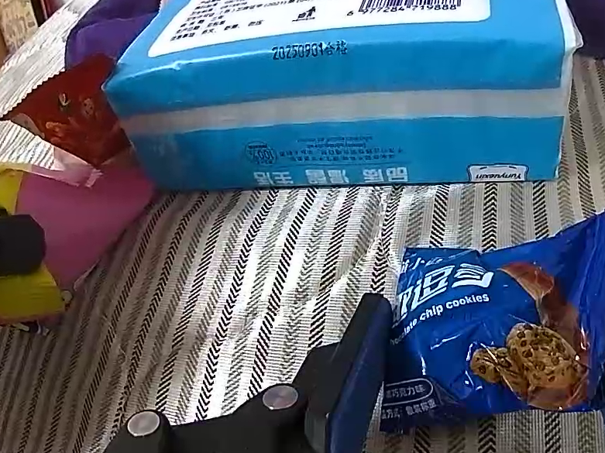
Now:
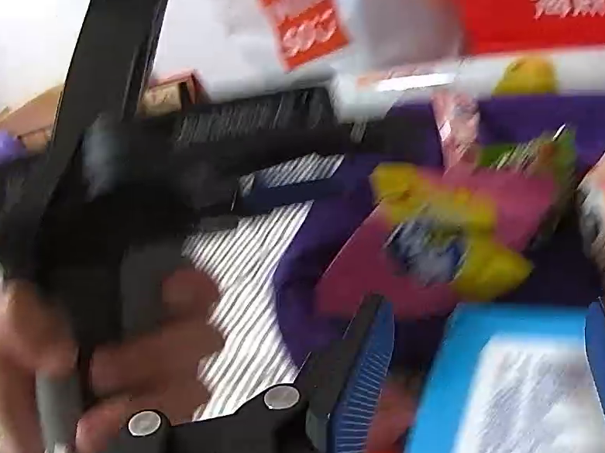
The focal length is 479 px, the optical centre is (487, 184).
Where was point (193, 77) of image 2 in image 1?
out of view
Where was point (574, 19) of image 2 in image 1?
out of view
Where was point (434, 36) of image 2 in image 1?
out of view
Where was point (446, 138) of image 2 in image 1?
out of view
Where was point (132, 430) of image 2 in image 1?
on the gripper
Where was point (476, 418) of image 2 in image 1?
[188, 10]
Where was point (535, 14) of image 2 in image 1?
out of view
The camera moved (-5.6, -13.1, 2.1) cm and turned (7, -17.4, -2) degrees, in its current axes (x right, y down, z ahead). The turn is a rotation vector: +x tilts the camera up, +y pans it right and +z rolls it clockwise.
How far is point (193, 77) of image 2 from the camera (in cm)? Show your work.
Same point in image 1: out of view, so can't triangulate
Estimated depth ≈ 70.9 cm
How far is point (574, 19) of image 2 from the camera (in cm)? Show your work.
Same point in image 1: out of view, so can't triangulate
Estimated depth ≈ 38.2 cm
